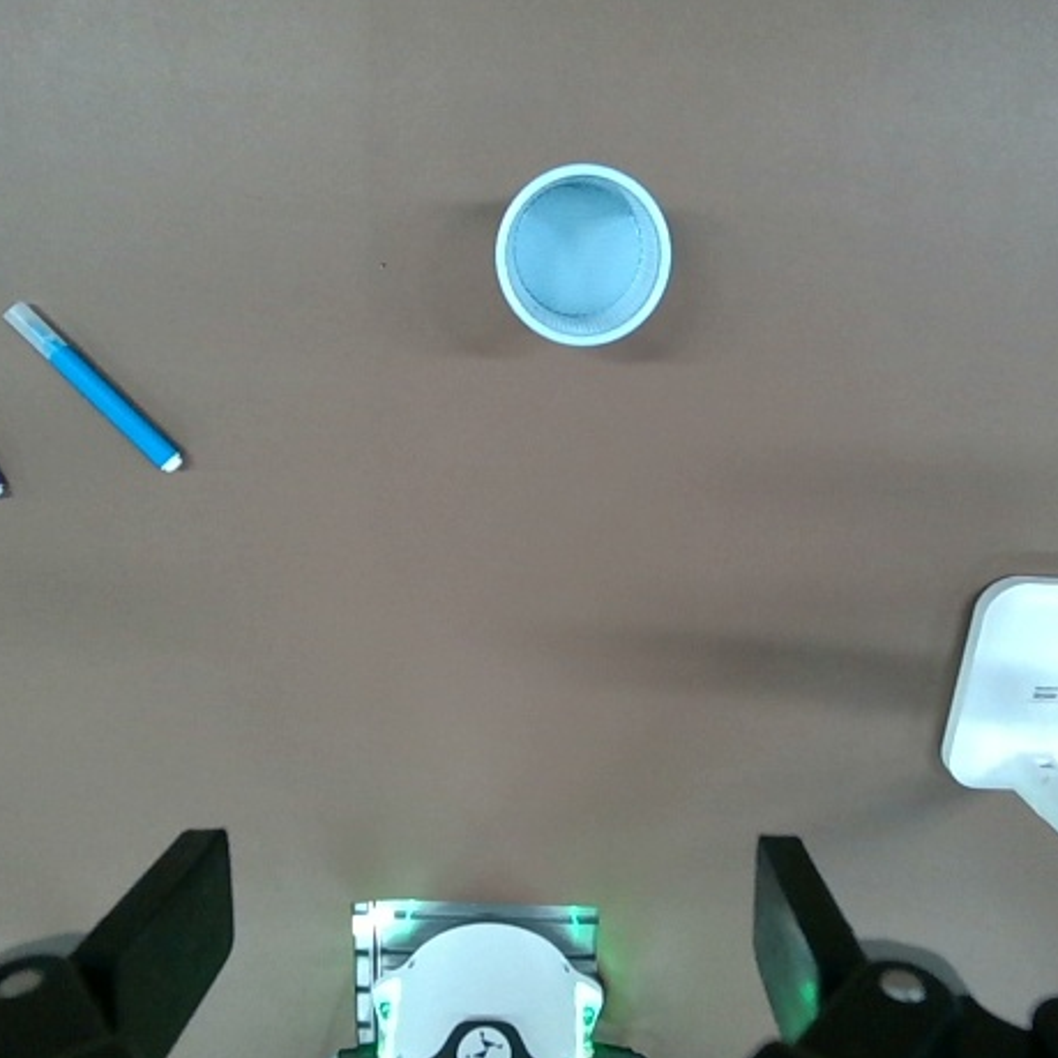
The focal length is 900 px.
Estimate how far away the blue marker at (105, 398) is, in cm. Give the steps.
True size ≈ 13.7 cm
Opposite edges: (10, 307), (176, 467)
Apparent size = √((176 − 10)² + (467 − 307)²) = 231 px
Distance = focal length × true size ÷ apparent size = 900 × 13.7 ÷ 231 = 53.4 cm
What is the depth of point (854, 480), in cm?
60.2
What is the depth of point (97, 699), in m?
0.64
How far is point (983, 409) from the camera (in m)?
0.59
